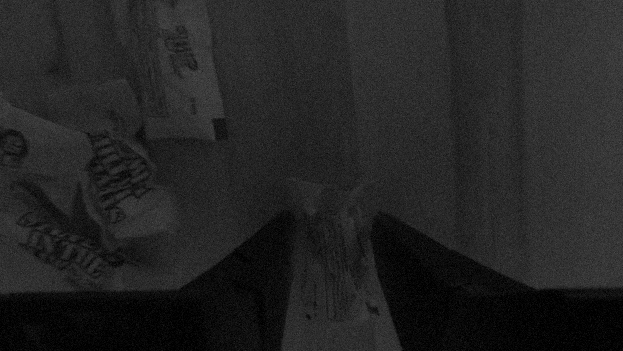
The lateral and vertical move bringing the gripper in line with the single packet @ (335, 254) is 2 millimeters to the left and 7 millimeters down.
